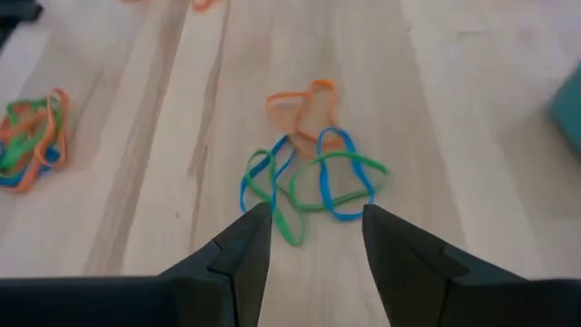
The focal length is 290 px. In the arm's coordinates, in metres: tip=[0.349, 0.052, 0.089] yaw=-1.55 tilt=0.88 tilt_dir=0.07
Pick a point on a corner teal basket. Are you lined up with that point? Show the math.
Corner teal basket: pixel (566, 105)
Going straight down, the gripper lands at: (318, 265)
Offset right in the picture ~ 0.194 m
Offset up in the picture ~ 0.111 m
Picture right, in the arm's axes = (cos(yaw), sin(yaw)) = (cos(-1.55), sin(-1.55)) = (0.021, -1.000)
Picture up, in the arm's axes = (-sin(yaw), cos(yaw)) = (1.000, 0.021)
Move = offset right * picture right + offset up * picture up = 0.194 * (0.021, -1.000) + 0.111 * (1.000, 0.021) = (0.115, -0.192) m
Target = tip + move = (0.349, 0.052) + (0.115, -0.192) = (0.464, -0.140) m
Length of the move = sqrt(0.115**2 + (-0.192)**2) = 0.224 m
Lined up (within 0.02 m)? 0.224 >= 0.02, so no
